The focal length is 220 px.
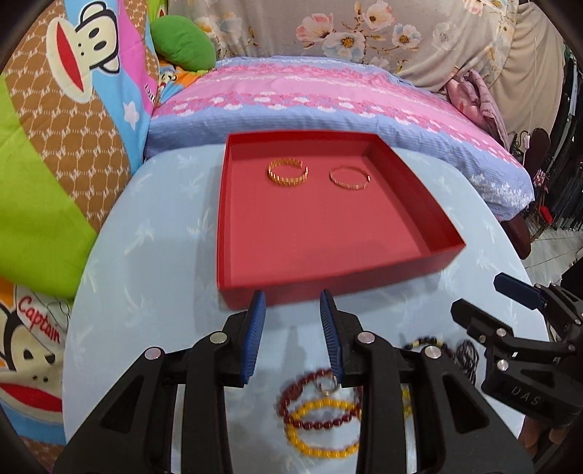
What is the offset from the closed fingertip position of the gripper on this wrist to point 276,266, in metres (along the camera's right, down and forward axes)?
(-0.014, -0.006, 0.086)

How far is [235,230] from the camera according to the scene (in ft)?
0.793

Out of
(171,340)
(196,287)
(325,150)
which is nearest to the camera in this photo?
(171,340)

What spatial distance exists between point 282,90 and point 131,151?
390 millimetres

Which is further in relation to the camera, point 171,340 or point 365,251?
point 365,251

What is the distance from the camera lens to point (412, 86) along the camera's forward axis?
2.818 feet

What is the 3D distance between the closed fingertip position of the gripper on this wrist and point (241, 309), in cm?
7.3

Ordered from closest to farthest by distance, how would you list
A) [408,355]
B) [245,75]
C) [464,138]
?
[408,355] → [464,138] → [245,75]

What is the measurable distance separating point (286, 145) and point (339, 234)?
0.549 ft

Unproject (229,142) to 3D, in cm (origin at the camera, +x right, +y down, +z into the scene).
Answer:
(-8.8, -13.4, 28.7)

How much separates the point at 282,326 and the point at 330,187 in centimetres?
19.6

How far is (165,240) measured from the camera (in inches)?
9.01

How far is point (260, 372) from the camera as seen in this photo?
6.09 inches

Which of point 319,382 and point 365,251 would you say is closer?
point 319,382

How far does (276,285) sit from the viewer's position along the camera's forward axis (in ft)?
0.507

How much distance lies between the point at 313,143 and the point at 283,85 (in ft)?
1.123

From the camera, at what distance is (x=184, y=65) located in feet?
1.831

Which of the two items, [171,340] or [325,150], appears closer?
[171,340]

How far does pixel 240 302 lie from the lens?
170 millimetres

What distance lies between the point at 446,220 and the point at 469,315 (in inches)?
5.33

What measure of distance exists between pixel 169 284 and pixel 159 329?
48 millimetres

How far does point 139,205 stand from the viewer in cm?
26.2

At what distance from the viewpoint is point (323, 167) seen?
32.8 cm

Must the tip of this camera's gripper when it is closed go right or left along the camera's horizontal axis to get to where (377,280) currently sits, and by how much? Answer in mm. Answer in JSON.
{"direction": "right", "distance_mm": 77}

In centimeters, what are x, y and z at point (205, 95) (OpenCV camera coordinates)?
(-21.6, -35.5, 45.3)

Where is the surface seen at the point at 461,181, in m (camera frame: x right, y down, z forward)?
(0.352, -0.116, 0.357)

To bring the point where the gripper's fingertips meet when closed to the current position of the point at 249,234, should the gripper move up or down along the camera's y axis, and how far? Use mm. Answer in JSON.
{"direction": "up", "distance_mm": 37}
